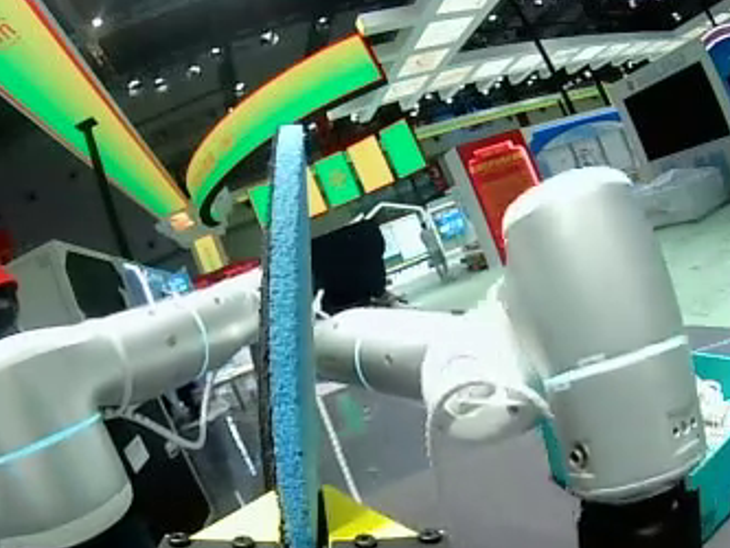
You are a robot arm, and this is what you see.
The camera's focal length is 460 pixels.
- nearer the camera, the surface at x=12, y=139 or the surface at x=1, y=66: The surface at x=1, y=66.
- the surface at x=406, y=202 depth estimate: 8.4 m.
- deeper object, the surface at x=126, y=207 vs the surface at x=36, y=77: The surface at x=126, y=207.
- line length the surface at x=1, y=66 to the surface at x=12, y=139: 2.2 m.
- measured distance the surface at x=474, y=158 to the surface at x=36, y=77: 7.0 m.
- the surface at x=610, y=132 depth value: 7.4 m.
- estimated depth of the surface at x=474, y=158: 7.8 m.
